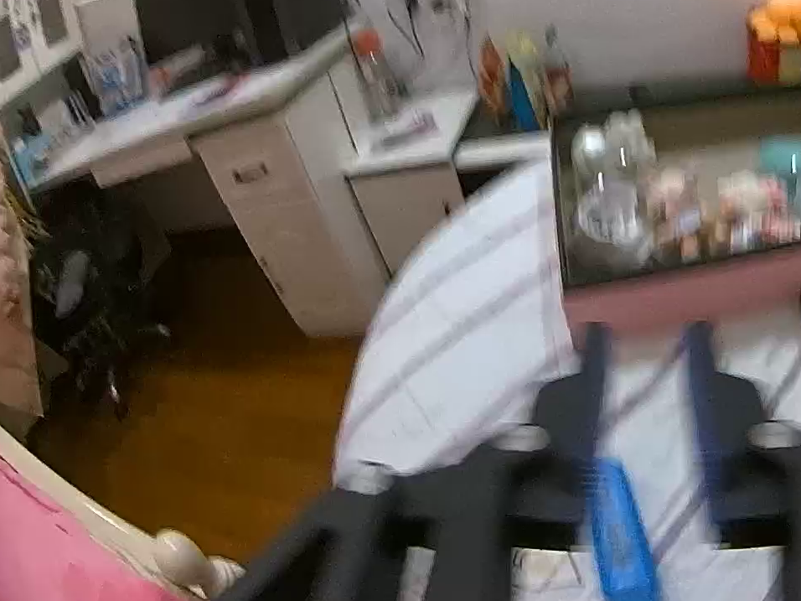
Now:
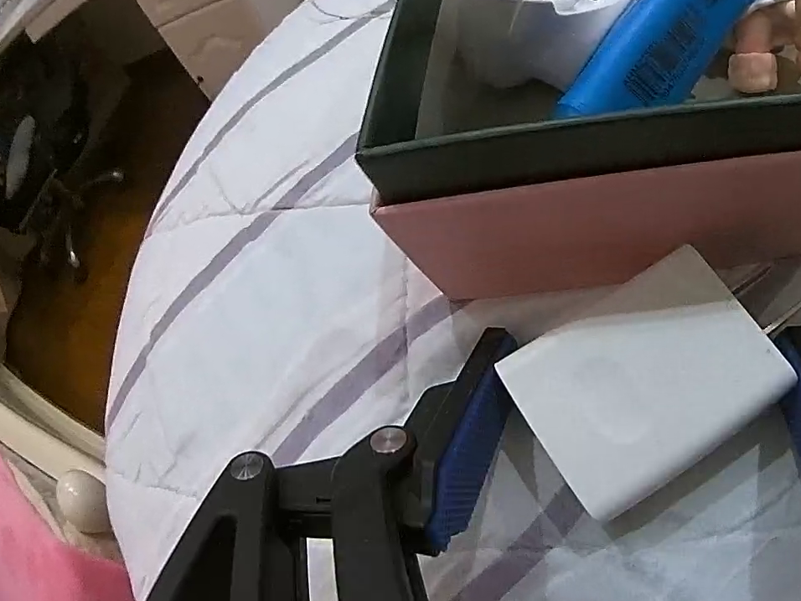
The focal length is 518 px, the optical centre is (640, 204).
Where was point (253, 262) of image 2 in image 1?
[471, 338]
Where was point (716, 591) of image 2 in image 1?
[687, 427]
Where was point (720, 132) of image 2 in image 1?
[669, 266]
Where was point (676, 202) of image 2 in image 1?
[659, 291]
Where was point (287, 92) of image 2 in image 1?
[467, 268]
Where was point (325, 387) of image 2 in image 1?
[522, 378]
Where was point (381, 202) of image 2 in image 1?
[565, 294]
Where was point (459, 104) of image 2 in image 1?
[575, 271]
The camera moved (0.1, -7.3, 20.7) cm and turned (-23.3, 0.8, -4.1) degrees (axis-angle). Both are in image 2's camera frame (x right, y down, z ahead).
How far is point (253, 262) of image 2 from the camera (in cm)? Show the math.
Match in image 1: (471, 338)
Lens distortion: too large to triangulate
Depth by eye ≈ 12.9 cm
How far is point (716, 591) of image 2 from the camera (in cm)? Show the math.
Match in image 1: (687, 427)
Lens distortion: too large to triangulate
Depth by eye ≈ 8.7 cm
